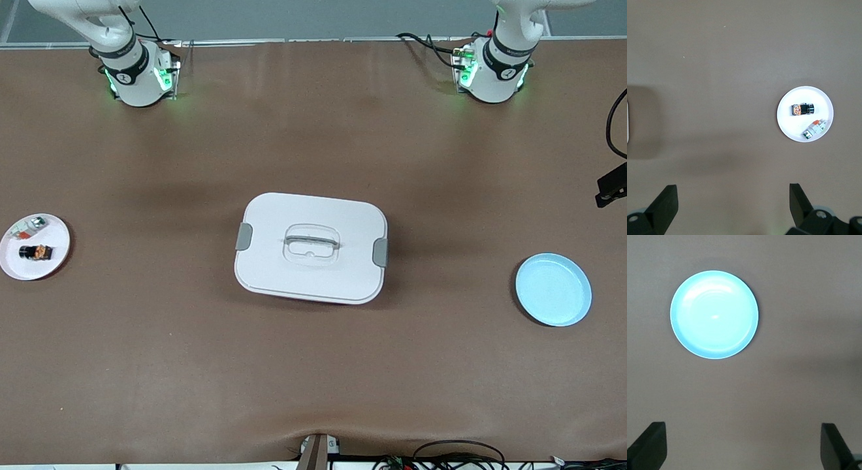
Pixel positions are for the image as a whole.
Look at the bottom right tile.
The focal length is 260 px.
the empty light-blue plate at (715, 314) real width (centimetres) = 18.9
the empty light-blue plate at (715, 314) depth (centimetres) = 56.6
